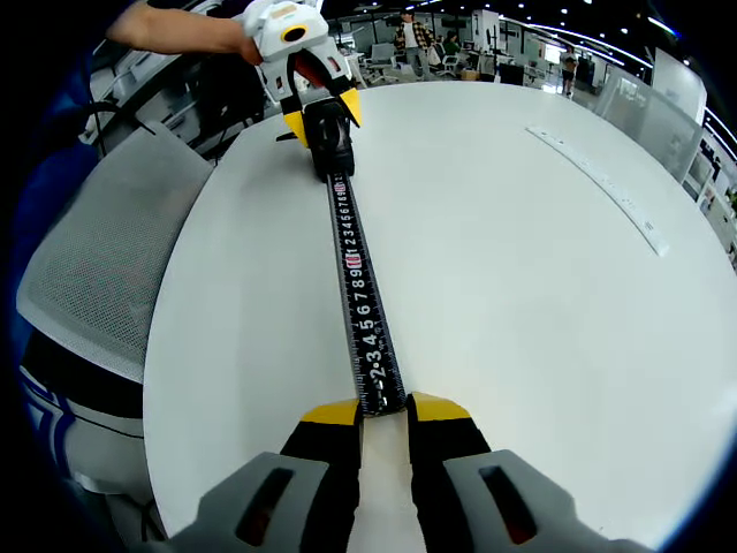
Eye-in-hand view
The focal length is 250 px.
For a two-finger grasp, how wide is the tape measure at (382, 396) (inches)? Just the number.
0.9
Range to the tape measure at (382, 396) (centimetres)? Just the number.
11.3
